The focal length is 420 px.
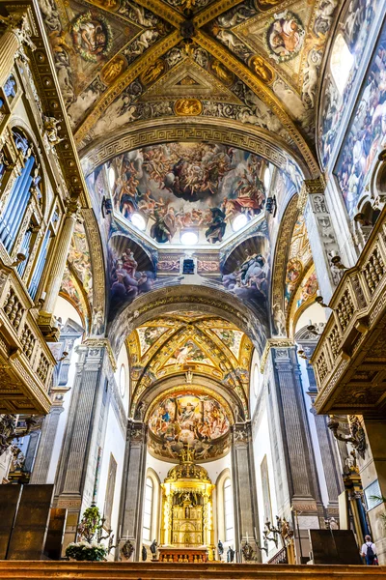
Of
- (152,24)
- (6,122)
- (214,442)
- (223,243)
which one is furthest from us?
(214,442)

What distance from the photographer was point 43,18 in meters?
10.7

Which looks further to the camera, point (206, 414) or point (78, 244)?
point (206, 414)

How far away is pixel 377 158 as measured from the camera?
8547 mm

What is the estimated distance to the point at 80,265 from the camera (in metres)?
18.0

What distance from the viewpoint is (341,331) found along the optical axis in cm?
792

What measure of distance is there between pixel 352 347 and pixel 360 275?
127cm

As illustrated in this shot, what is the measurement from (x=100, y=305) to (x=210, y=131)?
28.7 ft

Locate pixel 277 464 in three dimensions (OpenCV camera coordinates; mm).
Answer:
(3343, 6896, 16703)

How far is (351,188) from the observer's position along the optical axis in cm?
1024

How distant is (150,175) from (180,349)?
1113cm

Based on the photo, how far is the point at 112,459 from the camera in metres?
20.4

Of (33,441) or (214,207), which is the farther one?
(214,207)

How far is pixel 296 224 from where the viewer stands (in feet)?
56.6

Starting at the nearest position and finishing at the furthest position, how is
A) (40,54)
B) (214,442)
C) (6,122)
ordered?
(6,122)
(40,54)
(214,442)

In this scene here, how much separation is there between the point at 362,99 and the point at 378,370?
612cm

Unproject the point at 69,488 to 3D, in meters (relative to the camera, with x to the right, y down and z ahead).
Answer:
(-4.21, 6.78, 14.43)

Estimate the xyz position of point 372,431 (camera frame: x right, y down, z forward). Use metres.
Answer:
(3.77, 2.98, 8.89)

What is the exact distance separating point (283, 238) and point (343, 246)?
7.34 meters

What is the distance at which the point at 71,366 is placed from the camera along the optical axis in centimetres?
2012

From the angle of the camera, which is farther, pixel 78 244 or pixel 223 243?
pixel 223 243

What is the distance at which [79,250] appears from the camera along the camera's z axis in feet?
57.8

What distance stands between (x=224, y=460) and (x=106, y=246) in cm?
1821
